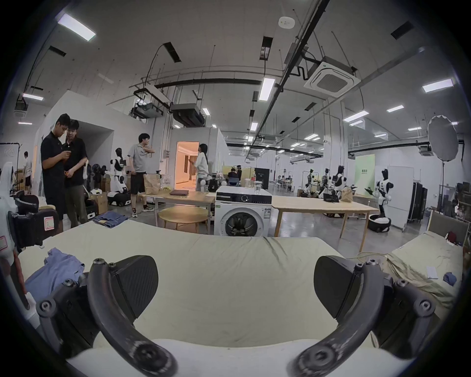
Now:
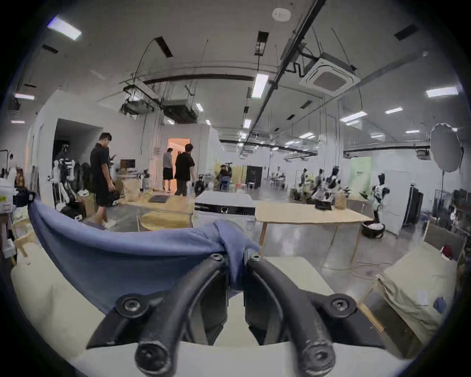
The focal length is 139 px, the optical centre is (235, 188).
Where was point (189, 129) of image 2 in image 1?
[198, 133]
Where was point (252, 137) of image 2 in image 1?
[258, 140]
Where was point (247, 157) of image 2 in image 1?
[252, 161]
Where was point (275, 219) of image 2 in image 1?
[290, 207]
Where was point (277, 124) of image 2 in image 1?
[282, 127]
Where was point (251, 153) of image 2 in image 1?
[257, 157]
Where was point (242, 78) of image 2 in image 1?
[249, 82]
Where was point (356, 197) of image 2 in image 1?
[361, 194]
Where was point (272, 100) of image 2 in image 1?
[278, 103]
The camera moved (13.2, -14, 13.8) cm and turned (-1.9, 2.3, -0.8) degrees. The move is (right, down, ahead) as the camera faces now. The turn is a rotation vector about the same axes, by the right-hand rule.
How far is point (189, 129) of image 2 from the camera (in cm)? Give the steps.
In image 1: (198, 133)
Lens distortion: too large to triangulate
Depth by eye ~ 579.8 cm
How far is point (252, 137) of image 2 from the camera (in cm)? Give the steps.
In image 1: (258, 140)
Lens distortion: small
With the camera's turn undone = (258, 140) rotated by (1.9, -2.3, 0.8) degrees = (253, 135)
Disparity in y = 135 - 137 = -2 px, too small to triangulate
Depth by eye ~ 787.6 cm
